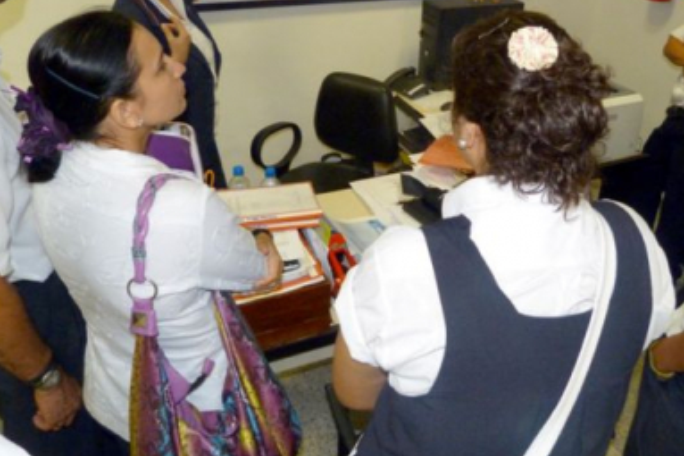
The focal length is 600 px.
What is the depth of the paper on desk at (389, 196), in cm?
192.2
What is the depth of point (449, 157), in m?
1.86
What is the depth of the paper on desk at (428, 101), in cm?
287.3
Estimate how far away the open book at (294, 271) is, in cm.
150.8
